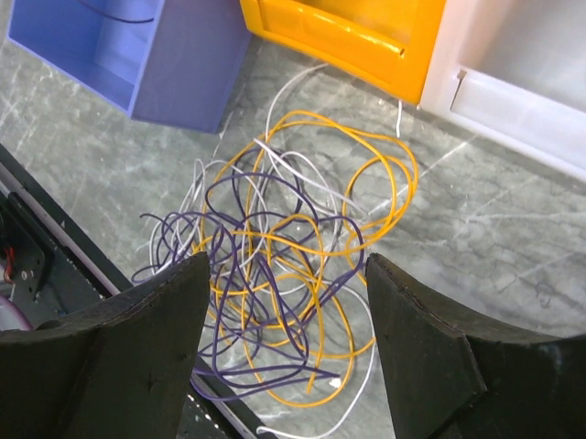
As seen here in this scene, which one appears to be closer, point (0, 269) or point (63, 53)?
point (63, 53)

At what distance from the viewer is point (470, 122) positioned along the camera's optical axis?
16.6 cm

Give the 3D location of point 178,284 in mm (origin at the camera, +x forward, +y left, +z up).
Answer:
(110, 37, -21)

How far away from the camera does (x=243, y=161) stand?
0.270 m

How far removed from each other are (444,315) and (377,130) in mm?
158

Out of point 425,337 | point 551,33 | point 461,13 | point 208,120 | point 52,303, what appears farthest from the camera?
point 52,303

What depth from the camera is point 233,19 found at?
0.236 m

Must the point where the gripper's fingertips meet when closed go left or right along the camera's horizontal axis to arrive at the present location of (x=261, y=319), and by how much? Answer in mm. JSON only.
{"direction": "left", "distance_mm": 24}

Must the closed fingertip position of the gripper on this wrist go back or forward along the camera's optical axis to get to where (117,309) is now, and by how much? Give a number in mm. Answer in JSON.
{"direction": "back", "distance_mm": 63}

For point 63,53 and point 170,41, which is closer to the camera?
point 170,41

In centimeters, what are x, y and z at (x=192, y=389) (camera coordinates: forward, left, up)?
(31.1, 9.3, -15.0)

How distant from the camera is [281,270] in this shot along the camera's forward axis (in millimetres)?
259

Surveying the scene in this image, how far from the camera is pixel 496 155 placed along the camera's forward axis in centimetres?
19.1

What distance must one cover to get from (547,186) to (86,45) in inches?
14.83

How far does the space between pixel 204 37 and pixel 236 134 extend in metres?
0.069

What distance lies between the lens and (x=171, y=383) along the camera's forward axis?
0.105 m

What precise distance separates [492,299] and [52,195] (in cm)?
43.5

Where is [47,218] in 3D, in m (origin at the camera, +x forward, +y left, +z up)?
(0.411, 0.292, -0.001)

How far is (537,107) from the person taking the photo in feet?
0.475

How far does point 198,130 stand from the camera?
0.863ft

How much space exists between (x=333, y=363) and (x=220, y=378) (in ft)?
0.339

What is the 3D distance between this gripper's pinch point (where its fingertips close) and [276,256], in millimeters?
110

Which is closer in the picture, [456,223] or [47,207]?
[456,223]

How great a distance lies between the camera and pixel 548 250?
18.2 centimetres

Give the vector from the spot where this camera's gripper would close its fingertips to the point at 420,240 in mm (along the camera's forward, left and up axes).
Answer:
(63, -77, 5)

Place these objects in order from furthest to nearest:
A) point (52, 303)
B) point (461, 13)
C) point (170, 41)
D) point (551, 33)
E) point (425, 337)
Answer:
point (52, 303), point (170, 41), point (551, 33), point (461, 13), point (425, 337)

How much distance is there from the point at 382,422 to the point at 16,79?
520mm
